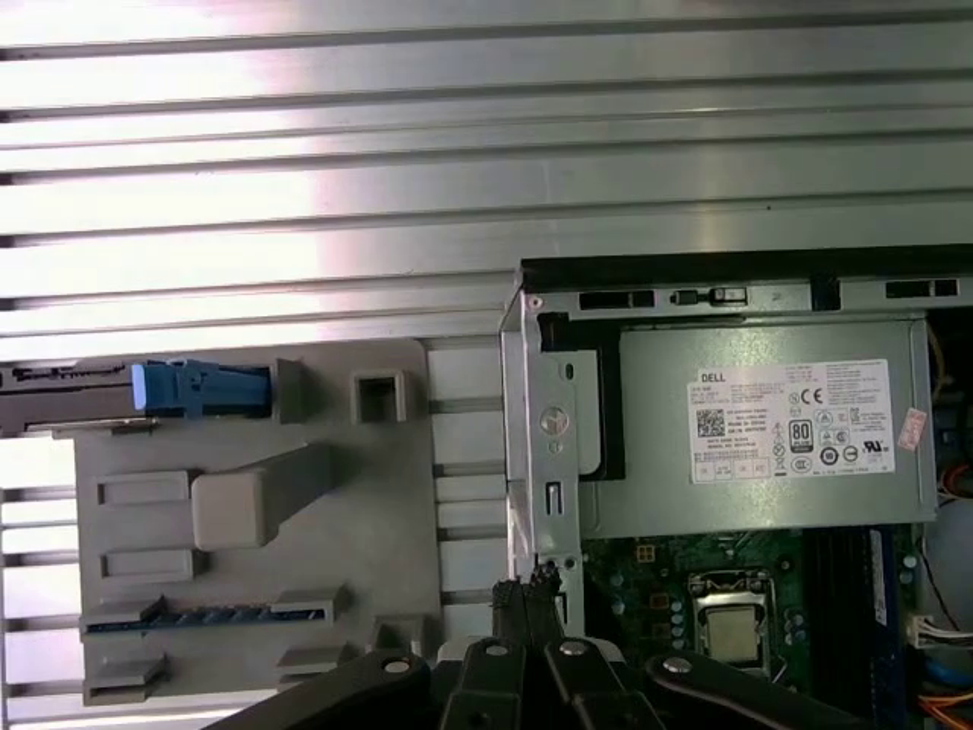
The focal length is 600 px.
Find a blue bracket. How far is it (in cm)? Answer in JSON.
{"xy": [190, 388], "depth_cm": 24.1}
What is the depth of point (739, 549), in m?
0.36
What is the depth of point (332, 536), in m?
0.36
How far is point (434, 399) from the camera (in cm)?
37.5
